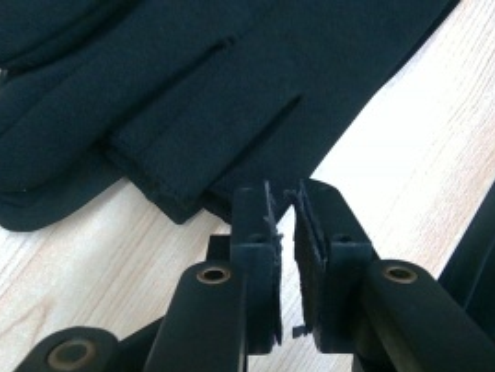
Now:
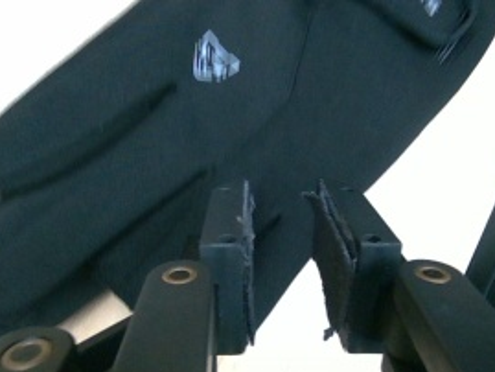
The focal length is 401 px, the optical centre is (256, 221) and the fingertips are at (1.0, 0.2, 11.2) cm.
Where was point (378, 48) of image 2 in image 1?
out of view
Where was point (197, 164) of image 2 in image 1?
[214, 36]
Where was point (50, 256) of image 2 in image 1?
[63, 133]
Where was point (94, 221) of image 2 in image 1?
[106, 96]
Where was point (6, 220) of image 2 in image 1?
[16, 94]
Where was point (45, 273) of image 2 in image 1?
[58, 150]
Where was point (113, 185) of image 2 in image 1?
[123, 58]
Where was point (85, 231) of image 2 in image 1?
[97, 106]
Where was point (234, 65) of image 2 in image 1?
out of view
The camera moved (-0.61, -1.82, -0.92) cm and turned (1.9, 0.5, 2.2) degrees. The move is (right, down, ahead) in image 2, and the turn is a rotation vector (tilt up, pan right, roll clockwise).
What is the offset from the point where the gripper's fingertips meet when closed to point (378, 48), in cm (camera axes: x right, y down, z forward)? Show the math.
In image 1: out of view, so can't triangulate
Depth ≈ 15.6 cm
Right of the camera = (x - centre x) · depth / focal length = (378 - 256) · 15.6 / 401 = 4.7 cm
Down from the camera = (y - centre y) · depth / focal length = (48 - 221) · 15.6 / 401 = -6.7 cm
Offset = (right, down, depth) - fingertips = (4.7, -6.7, 15.6) - (1.0, 0.2, 11.2) = (3.7, -6.9, 4.4) cm
Between the fingers? no
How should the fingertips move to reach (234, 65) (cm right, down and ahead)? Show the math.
In image 1: out of view, so can't triangulate
Depth ≈ 13.2 cm
Right of the camera = (x - centre x) · depth / focal length = (234 - 256) · 13.2 / 401 = -0.7 cm
Down from the camera = (y - centre y) · depth / focal length = (65 - 221) · 13.2 / 401 = -5.1 cm
Offset = (right, down, depth) - fingertips = (-0.7, -5.1, 13.2) - (1.0, 0.2, 11.2) = (-1.7, -5.3, 2.0) cm
Between the fingers? no
